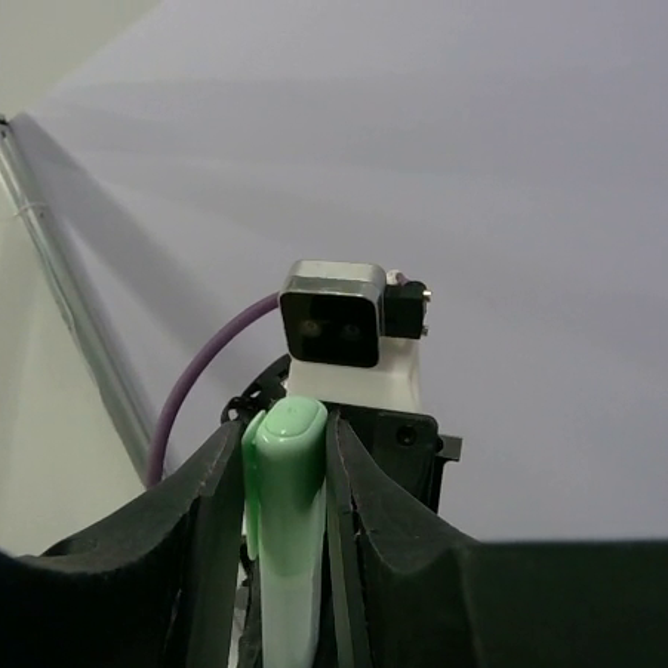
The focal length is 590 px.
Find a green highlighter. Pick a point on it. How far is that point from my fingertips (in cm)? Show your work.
Where the fingertips would meet: at (286, 435), depth ≈ 14.9 cm
Green highlighter: at (282, 445), depth ≈ 13.1 cm
Ahead = object depth − fingertip depth = 13.1 − 14.9 = -1.8 cm
Right of the fingertips ≈ 0.0 cm
Down from the fingertips ≈ 0.0 cm
Distance = √(ahead² + right² + down²) = √((-1.8)² + 0.0² + 0.0²) = 1.8 cm
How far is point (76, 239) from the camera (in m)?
0.726
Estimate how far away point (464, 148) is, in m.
0.575
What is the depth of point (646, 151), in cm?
53.4
